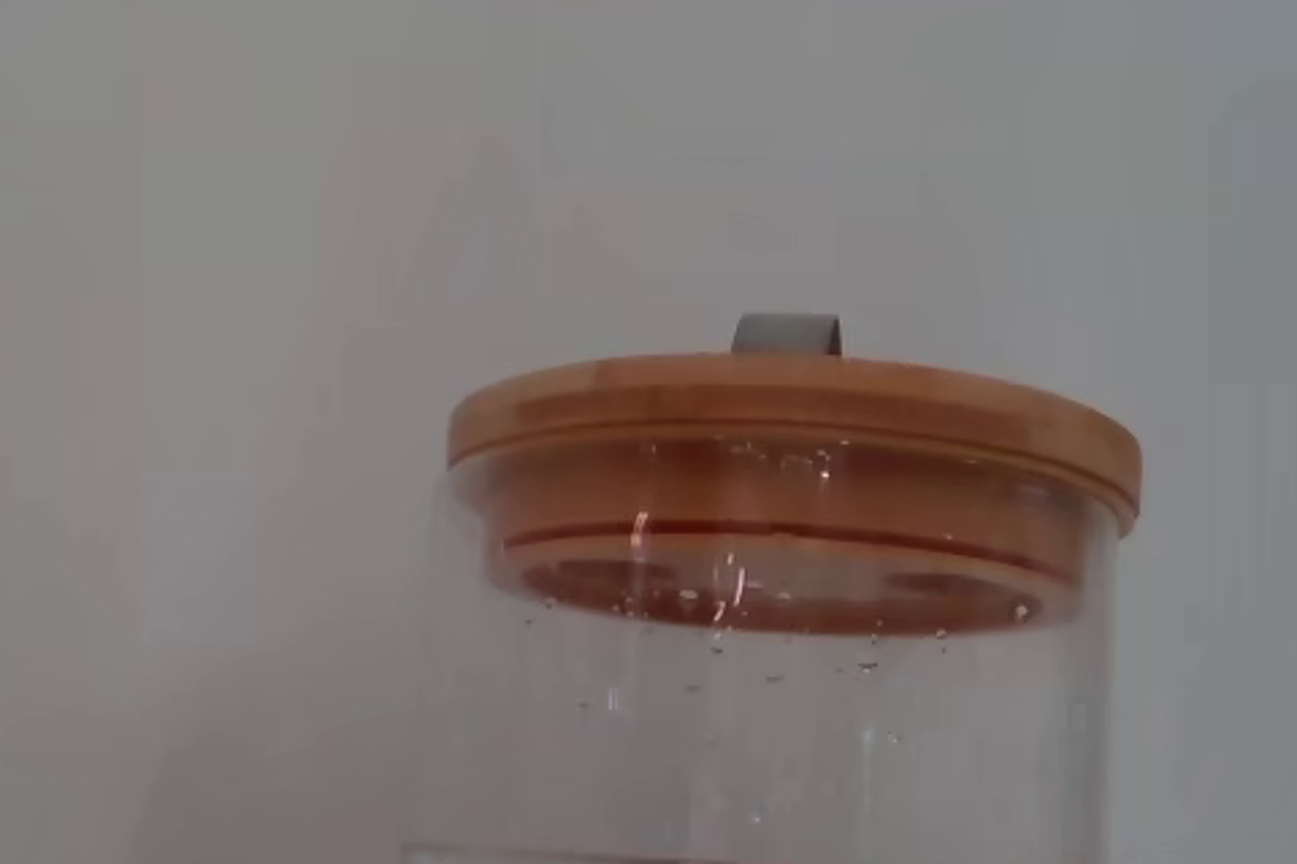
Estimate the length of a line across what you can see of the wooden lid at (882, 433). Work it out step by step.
Physical size: about 12.8 cm
Edges: (475, 394), (1138, 458)
Size in the image = sqrt((1138 - 475)^2 + (458 - 394)^2) = 666 px
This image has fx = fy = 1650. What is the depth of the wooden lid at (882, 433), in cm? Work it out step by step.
Depth = focal length * physical size / size in the image = 1650 * 12.8 / 666 = 31.7 cm
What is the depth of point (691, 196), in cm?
47.3
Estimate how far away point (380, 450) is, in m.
0.438
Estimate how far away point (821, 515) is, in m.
0.294
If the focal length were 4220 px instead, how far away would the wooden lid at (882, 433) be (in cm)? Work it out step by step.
Depth = focal length * physical size / size in the image = 4220 * 12.8 / 666 = 81.1 cm
